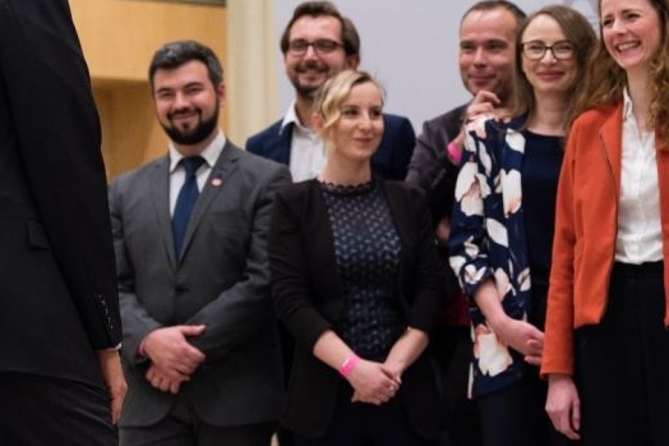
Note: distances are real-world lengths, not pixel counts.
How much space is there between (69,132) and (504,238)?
1.49 meters

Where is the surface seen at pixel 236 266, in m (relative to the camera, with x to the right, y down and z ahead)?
(-0.28, 0.12, 4.18)

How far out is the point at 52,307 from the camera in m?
2.50

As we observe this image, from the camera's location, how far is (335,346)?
377 centimetres

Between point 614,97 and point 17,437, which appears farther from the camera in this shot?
point 614,97

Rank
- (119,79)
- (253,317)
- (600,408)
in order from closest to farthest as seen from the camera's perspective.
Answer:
(600,408) → (253,317) → (119,79)

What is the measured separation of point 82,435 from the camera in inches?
98.0

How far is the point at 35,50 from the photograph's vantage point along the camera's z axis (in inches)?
98.1

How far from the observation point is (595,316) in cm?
324

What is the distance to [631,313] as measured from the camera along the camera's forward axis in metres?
3.24

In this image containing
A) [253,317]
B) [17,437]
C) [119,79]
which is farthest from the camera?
[119,79]

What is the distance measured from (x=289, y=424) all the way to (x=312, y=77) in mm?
1145

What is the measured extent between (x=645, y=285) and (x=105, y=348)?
127cm

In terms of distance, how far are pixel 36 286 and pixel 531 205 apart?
1551 mm

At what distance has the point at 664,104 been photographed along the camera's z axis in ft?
10.9

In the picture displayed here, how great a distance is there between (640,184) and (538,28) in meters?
0.59

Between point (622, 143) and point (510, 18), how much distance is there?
83 cm

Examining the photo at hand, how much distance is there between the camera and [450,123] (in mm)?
4117

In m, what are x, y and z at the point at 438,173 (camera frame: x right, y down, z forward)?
(0.29, -0.14, 4.07)

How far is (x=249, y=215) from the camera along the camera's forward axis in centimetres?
420

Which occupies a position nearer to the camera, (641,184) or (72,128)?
(72,128)

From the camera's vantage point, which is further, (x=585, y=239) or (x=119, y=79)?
(x=119, y=79)

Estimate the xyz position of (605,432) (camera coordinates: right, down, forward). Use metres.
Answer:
(0.60, 0.46, 3.27)
